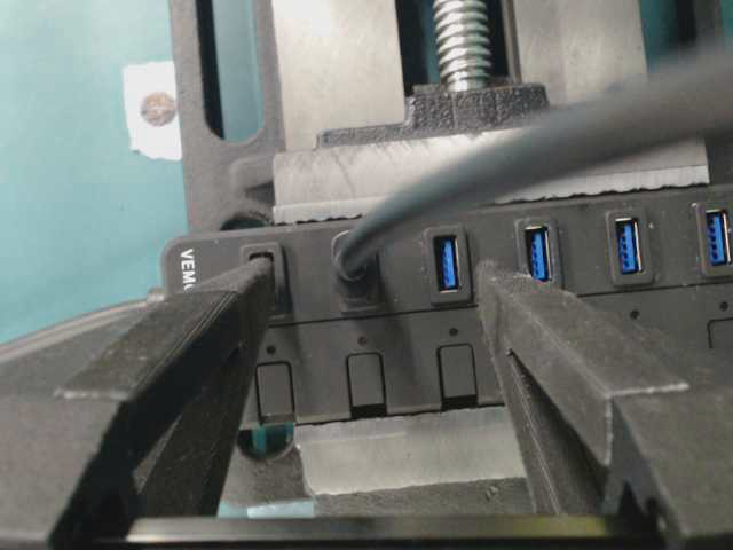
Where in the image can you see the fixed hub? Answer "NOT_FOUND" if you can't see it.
(458, 334)

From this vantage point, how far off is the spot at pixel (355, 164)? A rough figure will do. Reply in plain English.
From where the picture was taken, the spot at pixel (355, 164) is about 171mm away.

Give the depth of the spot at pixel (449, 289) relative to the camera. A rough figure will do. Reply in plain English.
Measured from the camera, the spot at pixel (449, 289) is 168mm away.

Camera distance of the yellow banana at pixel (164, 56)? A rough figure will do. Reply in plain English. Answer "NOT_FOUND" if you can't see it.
NOT_FOUND

